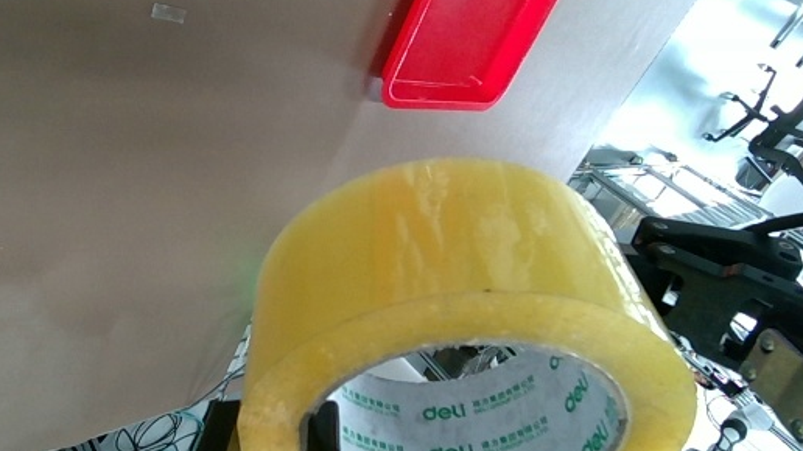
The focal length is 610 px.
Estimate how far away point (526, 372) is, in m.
0.194
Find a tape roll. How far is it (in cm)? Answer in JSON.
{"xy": [430, 254], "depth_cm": 12.6}
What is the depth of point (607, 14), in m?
1.001
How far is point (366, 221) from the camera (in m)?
0.141
